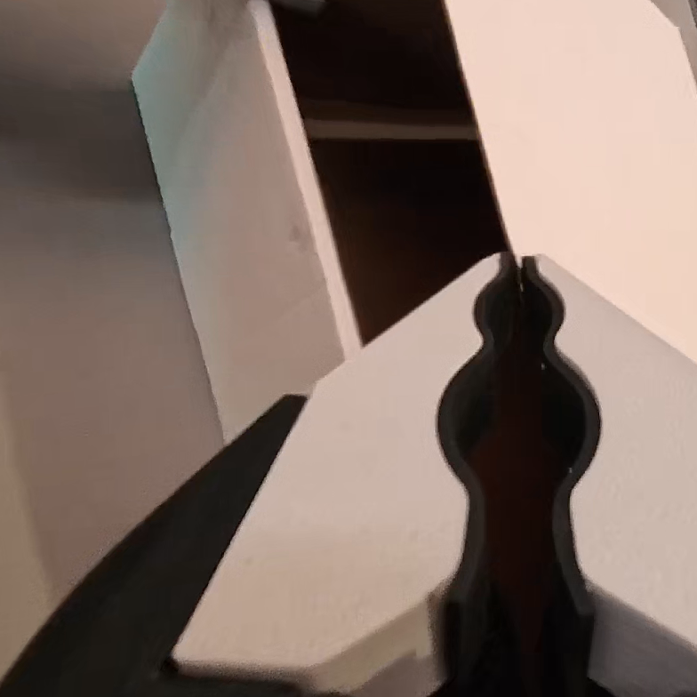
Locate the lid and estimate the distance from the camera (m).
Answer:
(552, 32), 0.192 m

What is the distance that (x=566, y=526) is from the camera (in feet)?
0.241

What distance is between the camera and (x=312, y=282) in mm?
208

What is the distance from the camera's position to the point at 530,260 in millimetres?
122

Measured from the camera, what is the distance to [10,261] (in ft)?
0.887

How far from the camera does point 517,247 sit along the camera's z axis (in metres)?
0.146

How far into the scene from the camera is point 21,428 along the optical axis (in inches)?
10.23

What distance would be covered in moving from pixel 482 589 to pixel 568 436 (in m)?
0.032

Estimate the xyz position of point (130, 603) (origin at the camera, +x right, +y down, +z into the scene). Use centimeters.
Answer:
(-1.9, 2.4, 7.7)

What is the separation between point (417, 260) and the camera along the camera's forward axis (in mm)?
334

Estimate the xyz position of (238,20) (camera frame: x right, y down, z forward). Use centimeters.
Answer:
(-2.8, -9.5, 21.9)

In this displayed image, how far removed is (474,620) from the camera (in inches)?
2.97
